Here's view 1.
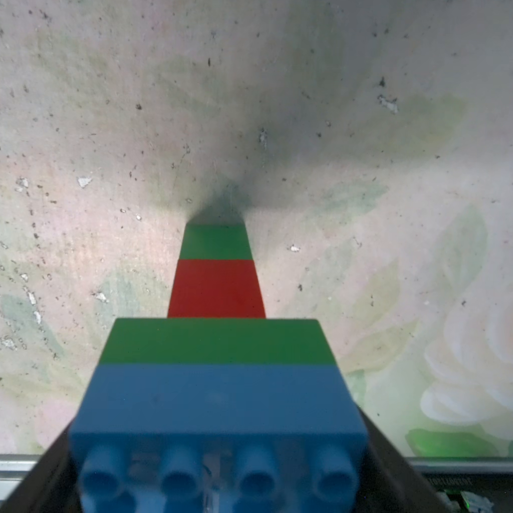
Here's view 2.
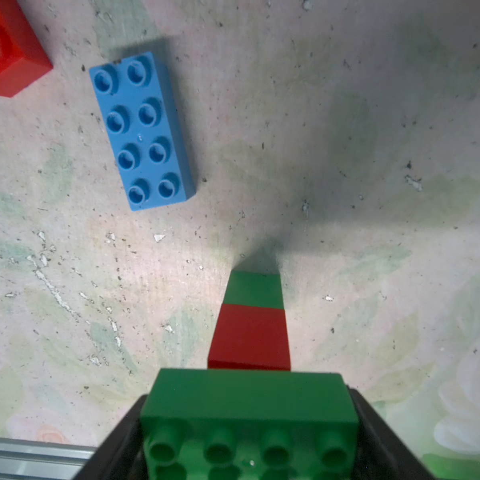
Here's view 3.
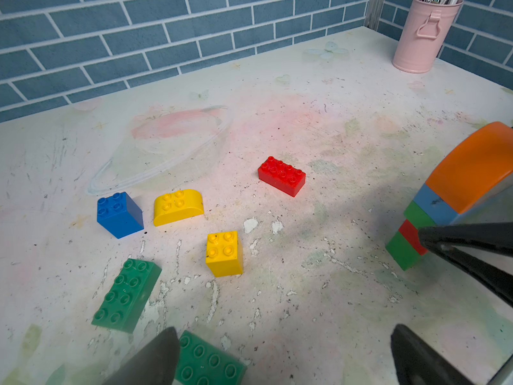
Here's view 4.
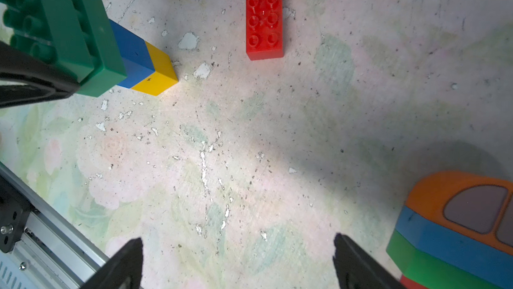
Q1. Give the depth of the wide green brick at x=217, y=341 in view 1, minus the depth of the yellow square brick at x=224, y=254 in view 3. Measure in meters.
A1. -0.135 m

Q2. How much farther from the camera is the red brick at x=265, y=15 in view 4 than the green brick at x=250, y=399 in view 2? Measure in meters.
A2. 0.106 m

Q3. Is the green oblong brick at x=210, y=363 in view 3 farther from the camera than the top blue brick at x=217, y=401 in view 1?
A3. yes

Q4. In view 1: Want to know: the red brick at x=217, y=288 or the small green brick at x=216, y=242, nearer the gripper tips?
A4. the red brick

